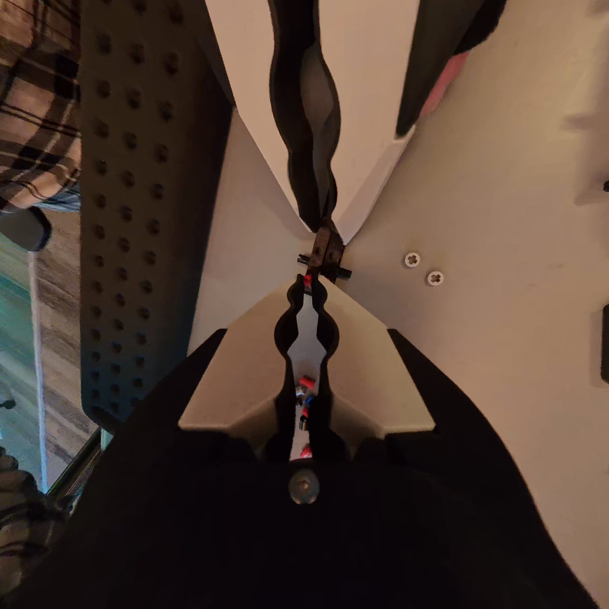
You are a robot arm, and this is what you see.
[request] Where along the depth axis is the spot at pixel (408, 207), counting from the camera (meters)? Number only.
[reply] 0.135
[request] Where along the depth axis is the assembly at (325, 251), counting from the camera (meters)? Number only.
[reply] 0.148
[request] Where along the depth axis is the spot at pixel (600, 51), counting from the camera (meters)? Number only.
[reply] 0.098
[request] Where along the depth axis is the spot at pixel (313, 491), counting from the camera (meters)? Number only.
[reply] 0.052
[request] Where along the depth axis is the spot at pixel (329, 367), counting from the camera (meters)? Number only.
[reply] 0.079
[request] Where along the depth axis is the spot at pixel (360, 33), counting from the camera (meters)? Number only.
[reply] 0.065
